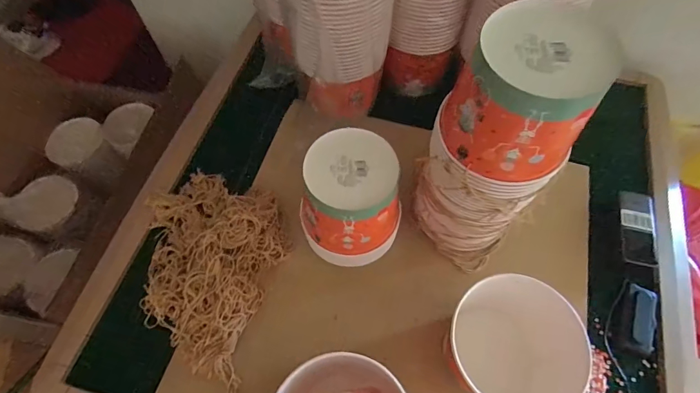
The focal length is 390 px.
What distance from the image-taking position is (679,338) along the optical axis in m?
0.590

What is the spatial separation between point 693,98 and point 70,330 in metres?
1.534

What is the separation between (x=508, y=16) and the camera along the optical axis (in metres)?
0.394

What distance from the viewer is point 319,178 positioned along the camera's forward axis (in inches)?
20.61

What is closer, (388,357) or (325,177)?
(325,177)

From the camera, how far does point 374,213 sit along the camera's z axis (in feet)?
1.724

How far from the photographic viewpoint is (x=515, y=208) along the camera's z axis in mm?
512

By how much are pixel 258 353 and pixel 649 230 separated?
65.8 centimetres

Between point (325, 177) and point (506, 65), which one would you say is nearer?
point (506, 65)

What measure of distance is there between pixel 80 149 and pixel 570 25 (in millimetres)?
1240

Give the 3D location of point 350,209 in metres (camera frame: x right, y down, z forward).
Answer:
(0.000, 0.017, 0.507)

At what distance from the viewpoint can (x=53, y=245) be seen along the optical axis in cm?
101.6

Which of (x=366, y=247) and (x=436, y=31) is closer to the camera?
(x=366, y=247)

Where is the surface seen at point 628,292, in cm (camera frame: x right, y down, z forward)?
(43.9, 15.2, 61.6)

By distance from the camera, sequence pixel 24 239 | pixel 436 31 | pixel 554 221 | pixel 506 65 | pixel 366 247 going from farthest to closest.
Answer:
pixel 24 239 > pixel 554 221 > pixel 436 31 > pixel 366 247 > pixel 506 65

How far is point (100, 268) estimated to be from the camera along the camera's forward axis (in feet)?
2.090

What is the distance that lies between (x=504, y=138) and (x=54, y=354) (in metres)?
0.691

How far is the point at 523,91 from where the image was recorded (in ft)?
1.177

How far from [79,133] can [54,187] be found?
169mm

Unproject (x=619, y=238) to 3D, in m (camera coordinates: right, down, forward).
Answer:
(0.442, 0.069, 0.641)

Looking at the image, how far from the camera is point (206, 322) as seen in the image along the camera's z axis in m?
0.585

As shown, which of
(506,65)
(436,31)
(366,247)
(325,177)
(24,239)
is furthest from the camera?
(24,239)

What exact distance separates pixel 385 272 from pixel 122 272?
1.426ft
